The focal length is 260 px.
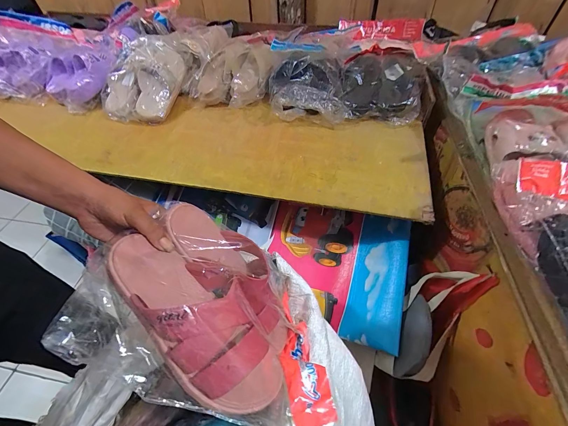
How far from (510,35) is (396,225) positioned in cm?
63.0

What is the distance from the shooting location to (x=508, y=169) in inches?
15.15

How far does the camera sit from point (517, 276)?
375 mm

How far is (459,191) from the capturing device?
53.2 centimetres

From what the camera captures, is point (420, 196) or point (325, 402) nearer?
point (325, 402)

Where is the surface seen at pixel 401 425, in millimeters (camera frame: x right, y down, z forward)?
(225, 408, 502)

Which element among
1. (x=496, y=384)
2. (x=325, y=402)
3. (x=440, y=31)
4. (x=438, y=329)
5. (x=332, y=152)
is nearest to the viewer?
(x=325, y=402)

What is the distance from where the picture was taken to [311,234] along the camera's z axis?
0.650 m

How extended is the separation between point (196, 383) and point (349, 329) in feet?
1.209

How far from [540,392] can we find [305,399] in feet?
0.921

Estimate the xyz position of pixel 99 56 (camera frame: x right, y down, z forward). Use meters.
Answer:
(-0.498, -0.424, 0.708)

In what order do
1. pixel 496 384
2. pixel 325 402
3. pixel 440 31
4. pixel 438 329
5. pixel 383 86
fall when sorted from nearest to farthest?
pixel 325 402
pixel 496 384
pixel 438 329
pixel 383 86
pixel 440 31

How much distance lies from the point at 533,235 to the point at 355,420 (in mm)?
364

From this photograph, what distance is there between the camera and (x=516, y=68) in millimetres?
612

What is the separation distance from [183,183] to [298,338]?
0.380m

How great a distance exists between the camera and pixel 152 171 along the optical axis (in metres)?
0.575

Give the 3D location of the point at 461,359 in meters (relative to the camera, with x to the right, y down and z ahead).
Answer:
(0.330, 0.272, 0.486)

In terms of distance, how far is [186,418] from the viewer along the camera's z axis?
583 mm

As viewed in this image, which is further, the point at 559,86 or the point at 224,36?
the point at 224,36

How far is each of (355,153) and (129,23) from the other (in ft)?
2.545

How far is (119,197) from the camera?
0.331 meters

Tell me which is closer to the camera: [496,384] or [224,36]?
[496,384]

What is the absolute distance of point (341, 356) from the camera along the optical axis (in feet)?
1.422
